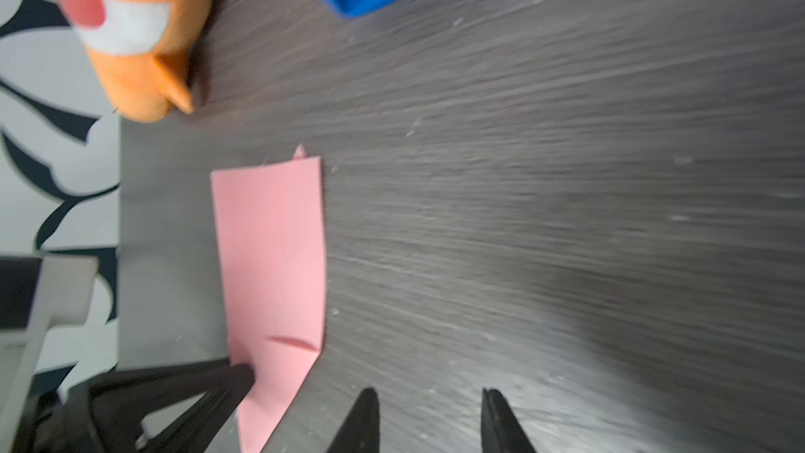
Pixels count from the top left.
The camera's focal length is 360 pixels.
To move the paper near column 270, row 225 farther from the middle of the picture, which way would it have to go, left or right? Answer: left
Swinging the camera to the right, is the paper near column 270, row 225 lost from view later or earlier than the middle of the current shot? Answer: earlier
